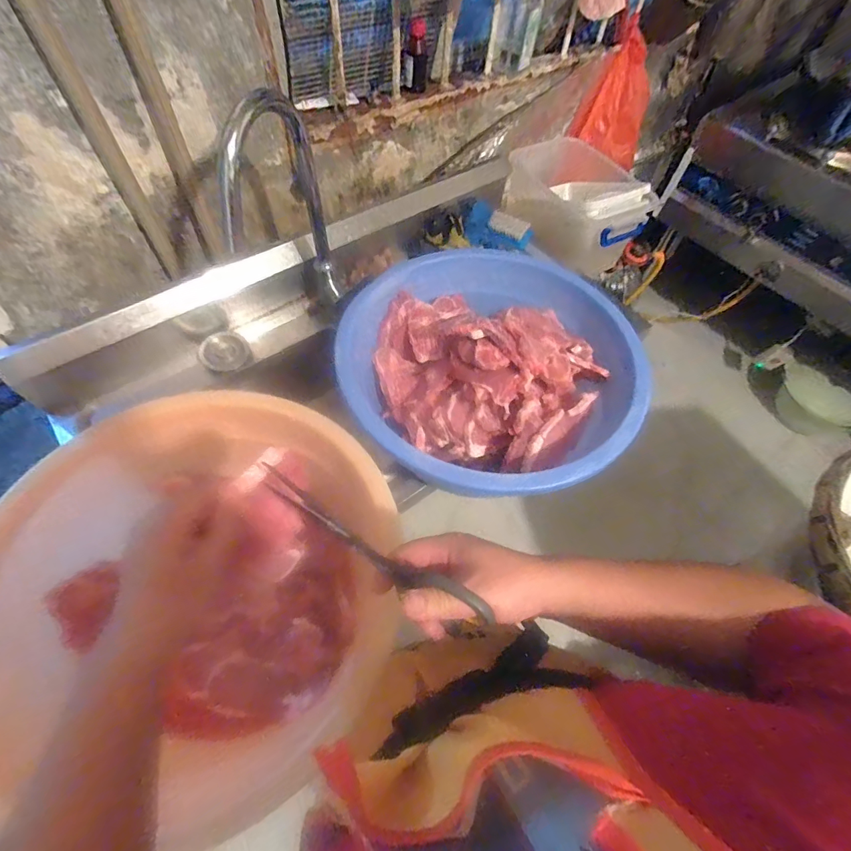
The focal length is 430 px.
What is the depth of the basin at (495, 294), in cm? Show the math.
Endpoints: (335, 373), (652, 373)
True span ≈ 46.5 cm
Span in pixels = 652 - 335 = 317 px
Depth = focal length × true span / span in pixels = 430 × 46.5 / 317 = 63.1 cm
